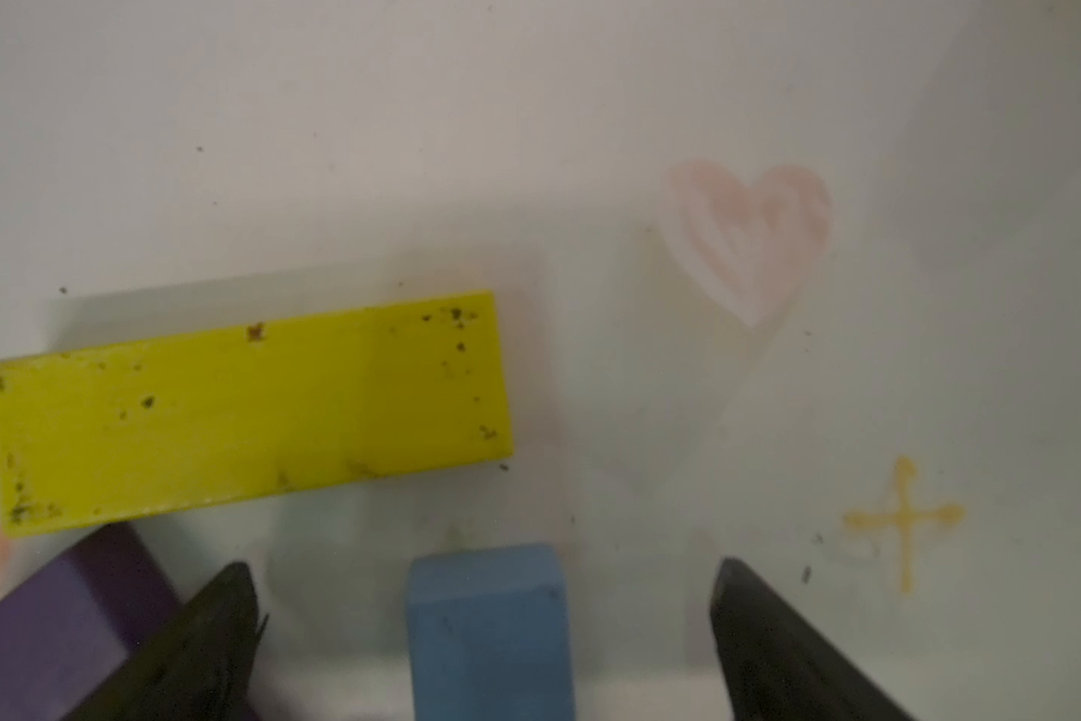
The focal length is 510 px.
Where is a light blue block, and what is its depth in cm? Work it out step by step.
Position in the image: (482, 599)
Edges: (409, 645), (568, 632)
Apparent size = sqrt((568 - 409)^2 + (645 - 632)^2) = 160 px
Real size ≈ 2.9 cm
Distance = focal length * real size / apparent size = 510 * 2.9 / 160 = 9.2 cm
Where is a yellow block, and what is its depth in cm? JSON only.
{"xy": [179, 422], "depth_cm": 8.7}
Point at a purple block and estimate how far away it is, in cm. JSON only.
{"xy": [48, 643], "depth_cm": 8.7}
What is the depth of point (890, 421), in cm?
10.9
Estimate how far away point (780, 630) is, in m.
0.07
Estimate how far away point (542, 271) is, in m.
0.11
